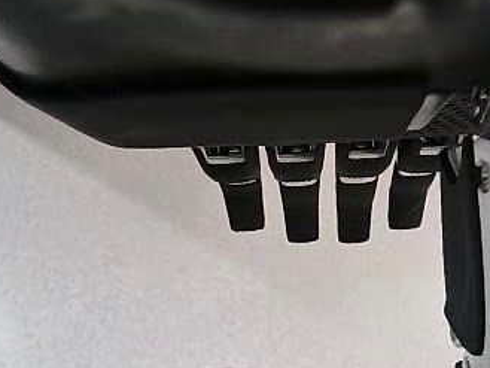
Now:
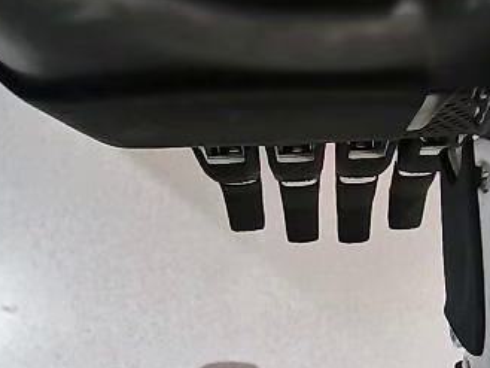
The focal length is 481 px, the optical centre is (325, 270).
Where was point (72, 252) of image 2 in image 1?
[6, 258]
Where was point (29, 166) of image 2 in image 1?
out of view
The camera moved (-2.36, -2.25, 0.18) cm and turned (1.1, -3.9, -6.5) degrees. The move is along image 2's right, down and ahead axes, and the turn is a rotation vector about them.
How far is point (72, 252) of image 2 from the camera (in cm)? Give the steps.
Same point in image 1: (6, 258)
Lens distortion: small
Without the rotation = (6, 258) rotated by (-1.1, 3.9, 6.5) degrees = (54, 235)
Parallax in x = 54 − 72 = -18 px
Pixels from centre = 54 − 325 = -271 px
Depth = (focal length × move right − pixels from centre × move ahead) / parallax = (481 × (-2.36) − (-271) × 0.18) / (-18) = (-1135.16 − (-48.78)) / (-18) = -1086.38 / (-18) = 60.4 cm
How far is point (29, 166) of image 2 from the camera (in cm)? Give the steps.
Same point in image 1: out of view, so can't triangulate
Estimated depth ≈ 64.2 cm
